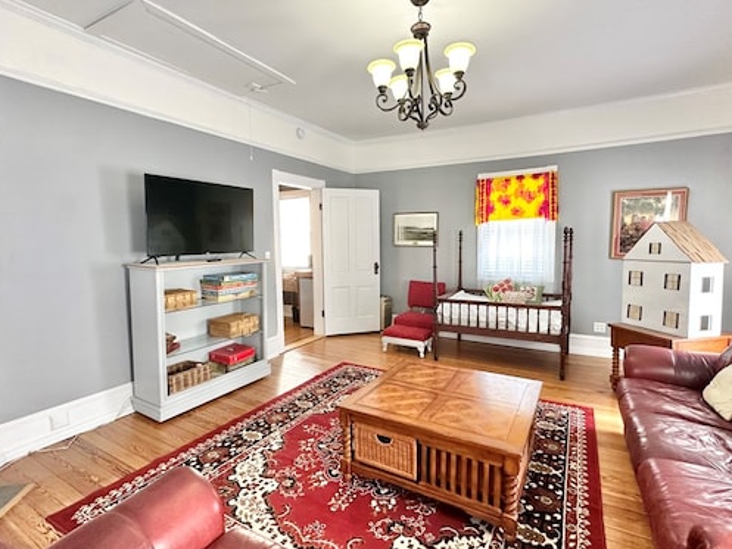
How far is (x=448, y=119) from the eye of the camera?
15.7 ft

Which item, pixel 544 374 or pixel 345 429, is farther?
pixel 544 374

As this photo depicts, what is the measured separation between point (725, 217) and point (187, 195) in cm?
526

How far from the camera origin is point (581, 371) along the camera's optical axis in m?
4.03

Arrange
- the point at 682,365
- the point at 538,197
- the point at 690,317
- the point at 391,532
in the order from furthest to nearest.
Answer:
the point at 538,197 → the point at 690,317 → the point at 682,365 → the point at 391,532

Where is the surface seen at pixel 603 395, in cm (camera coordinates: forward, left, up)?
(342, -208, -106)

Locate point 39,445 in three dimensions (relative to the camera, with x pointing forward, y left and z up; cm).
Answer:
(251, 222, -115)

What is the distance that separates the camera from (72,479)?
2.22m

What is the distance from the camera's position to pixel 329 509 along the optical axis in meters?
1.98

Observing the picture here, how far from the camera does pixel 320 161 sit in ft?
17.0

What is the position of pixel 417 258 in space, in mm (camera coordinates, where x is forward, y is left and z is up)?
(5602, -743, 241)

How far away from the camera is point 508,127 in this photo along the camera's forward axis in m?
4.80

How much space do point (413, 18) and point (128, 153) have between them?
2.40 meters

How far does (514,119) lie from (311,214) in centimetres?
290

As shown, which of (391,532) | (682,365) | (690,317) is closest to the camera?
(391,532)

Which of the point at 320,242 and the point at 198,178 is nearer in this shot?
the point at 198,178

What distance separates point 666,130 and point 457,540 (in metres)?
4.50

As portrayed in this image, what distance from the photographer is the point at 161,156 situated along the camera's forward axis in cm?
324

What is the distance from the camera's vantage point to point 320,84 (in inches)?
144

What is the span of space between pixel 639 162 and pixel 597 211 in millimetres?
633

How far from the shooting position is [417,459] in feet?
6.61

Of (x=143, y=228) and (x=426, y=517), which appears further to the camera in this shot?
(x=143, y=228)

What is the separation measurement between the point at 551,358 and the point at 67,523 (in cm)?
450
